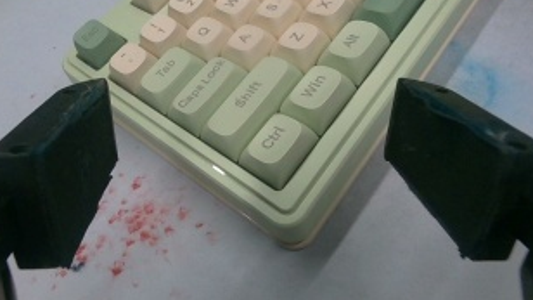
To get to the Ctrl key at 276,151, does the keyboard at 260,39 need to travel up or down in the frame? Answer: down
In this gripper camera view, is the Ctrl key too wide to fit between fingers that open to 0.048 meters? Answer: no
